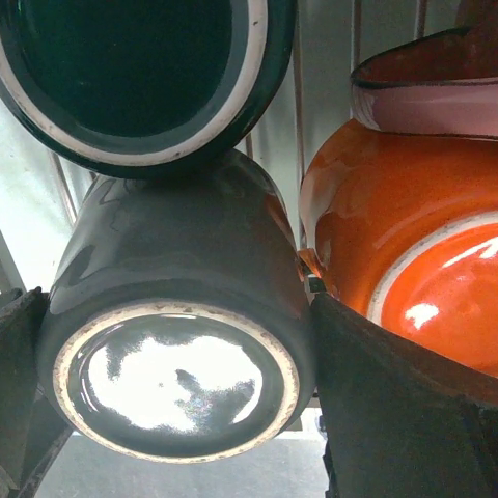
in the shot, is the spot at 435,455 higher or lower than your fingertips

lower

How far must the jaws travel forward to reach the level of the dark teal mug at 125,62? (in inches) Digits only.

0.9

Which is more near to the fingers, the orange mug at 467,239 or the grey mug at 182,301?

grey mug

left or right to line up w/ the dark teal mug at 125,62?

left

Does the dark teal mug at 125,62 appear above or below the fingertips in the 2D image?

above

